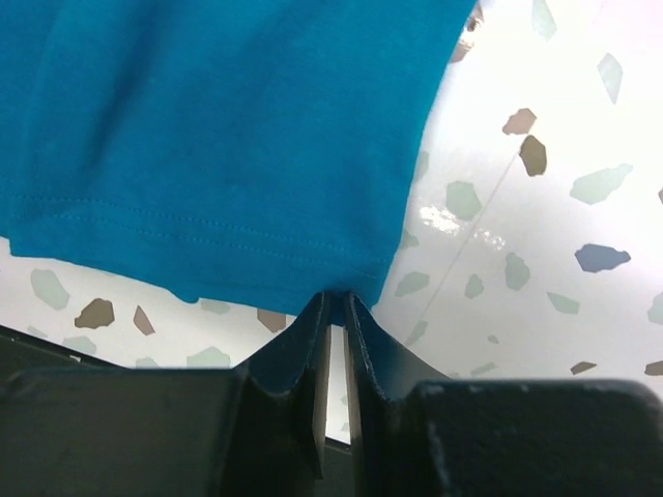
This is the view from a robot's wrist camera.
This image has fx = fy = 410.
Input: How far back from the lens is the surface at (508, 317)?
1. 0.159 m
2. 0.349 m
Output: 1
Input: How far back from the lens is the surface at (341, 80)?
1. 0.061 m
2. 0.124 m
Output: 2
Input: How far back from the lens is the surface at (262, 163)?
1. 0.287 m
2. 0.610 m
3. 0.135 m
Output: 3
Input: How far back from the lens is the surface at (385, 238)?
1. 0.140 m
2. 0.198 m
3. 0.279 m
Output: 1
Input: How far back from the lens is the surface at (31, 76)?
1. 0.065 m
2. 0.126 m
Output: 2
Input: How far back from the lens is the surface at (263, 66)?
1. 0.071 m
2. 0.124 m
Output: 2
